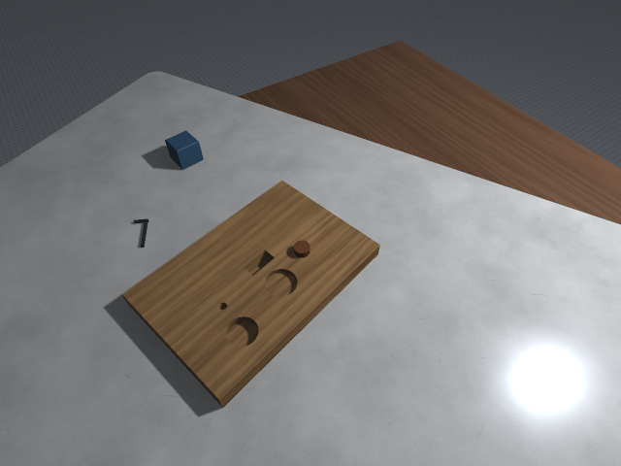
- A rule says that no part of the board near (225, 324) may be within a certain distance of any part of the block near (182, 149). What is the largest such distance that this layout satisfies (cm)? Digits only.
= 9.6
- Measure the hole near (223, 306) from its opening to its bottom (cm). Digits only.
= 0.6
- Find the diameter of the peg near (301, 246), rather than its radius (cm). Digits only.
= 1.4
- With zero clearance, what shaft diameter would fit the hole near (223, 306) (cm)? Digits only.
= 0.6
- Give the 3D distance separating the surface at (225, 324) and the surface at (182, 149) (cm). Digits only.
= 20.3
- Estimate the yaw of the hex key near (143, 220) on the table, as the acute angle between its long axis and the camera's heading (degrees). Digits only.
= 8
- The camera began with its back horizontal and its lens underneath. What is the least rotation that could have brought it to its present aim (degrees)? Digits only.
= 40
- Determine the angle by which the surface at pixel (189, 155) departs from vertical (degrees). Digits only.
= 0
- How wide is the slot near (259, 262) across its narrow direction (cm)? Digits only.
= 1.2
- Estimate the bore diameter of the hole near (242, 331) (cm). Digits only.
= 2.4
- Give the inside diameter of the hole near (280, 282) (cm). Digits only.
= 2.6
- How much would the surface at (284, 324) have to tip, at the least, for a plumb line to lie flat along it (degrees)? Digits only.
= 90
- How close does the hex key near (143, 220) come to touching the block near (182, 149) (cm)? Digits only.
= 7.2
